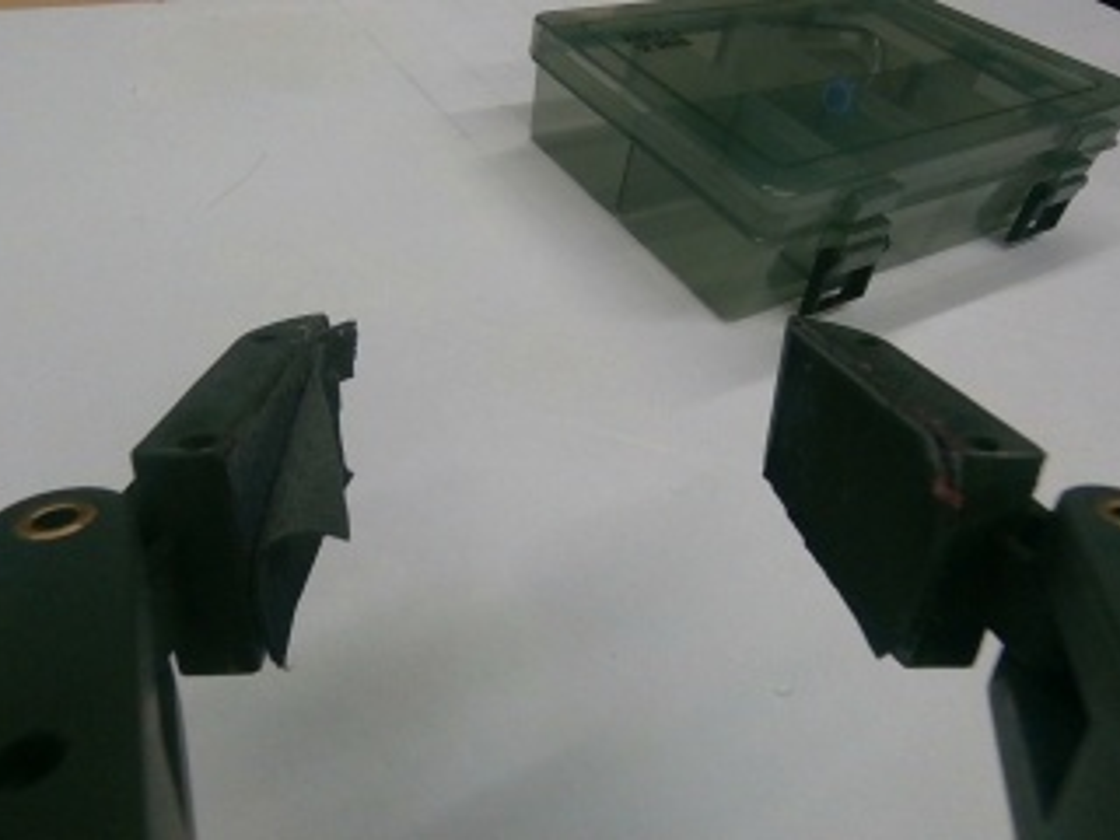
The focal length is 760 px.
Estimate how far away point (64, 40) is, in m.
0.315
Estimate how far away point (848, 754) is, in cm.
15.7
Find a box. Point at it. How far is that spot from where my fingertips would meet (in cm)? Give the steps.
Where the fingertips would meet: pixel (552, 387), depth ~ 10.8 cm
Box: pixel (810, 138), depth ~ 24.0 cm
Ahead = object depth - fingertip depth = 24.0 - 10.8 = 13.2 cm
Right of the fingertips ~ 8.8 cm
Down from the fingertips ~ -8.5 cm
Total distance = sqrt(ahead**2 + right**2 + down**2) = sqrt(13.2**2 + 8.8**2 + (-8.5)**2) = 18.0 cm
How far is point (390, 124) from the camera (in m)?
0.302
